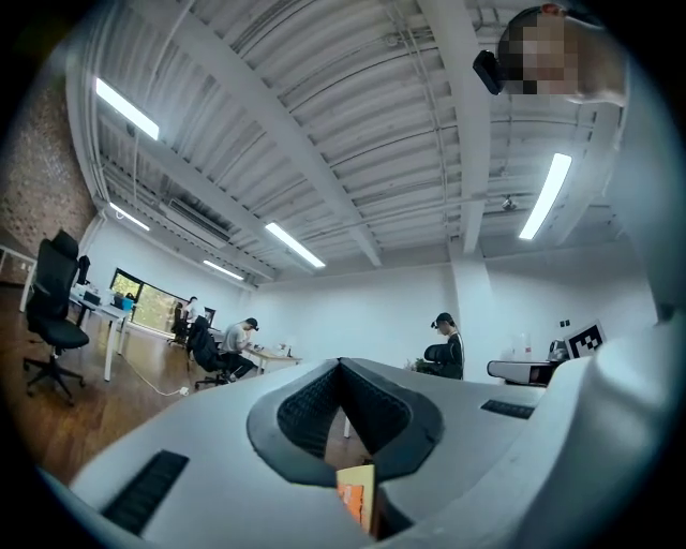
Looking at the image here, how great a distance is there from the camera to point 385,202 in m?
2.02

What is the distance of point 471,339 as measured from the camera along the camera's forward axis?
1.76 m

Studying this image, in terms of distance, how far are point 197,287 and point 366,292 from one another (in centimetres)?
456.4

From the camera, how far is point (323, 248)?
3257mm

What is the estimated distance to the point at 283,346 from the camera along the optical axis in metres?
2.75

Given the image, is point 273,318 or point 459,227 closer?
point 459,227

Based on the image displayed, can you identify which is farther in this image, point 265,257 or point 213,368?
point 265,257

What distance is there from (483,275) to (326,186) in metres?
2.49

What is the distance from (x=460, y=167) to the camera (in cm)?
135.0

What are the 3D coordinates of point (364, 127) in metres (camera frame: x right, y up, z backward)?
(0.226, 1.374, -1.211)

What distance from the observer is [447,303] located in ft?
7.33

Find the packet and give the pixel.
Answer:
(356, 496)

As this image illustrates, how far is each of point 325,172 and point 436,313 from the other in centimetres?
247.4

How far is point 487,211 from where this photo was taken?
5.709 ft

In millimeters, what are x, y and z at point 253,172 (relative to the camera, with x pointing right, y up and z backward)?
(-1128, 1310, -1754)

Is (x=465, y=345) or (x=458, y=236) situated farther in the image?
(x=458, y=236)

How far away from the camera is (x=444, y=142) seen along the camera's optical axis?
46.14 inches

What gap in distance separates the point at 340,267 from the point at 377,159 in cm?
227.5
